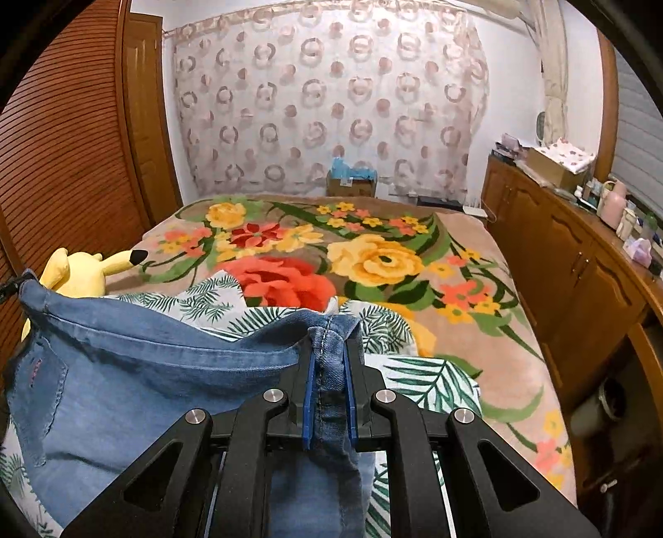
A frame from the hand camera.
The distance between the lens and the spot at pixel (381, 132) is 1443 millimetres.
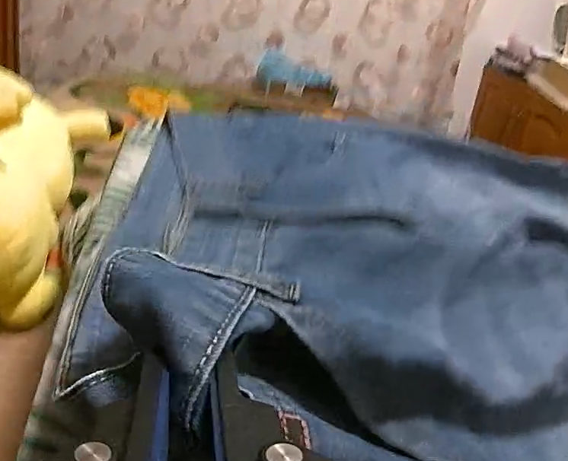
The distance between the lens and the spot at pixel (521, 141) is 1882 millimetres.
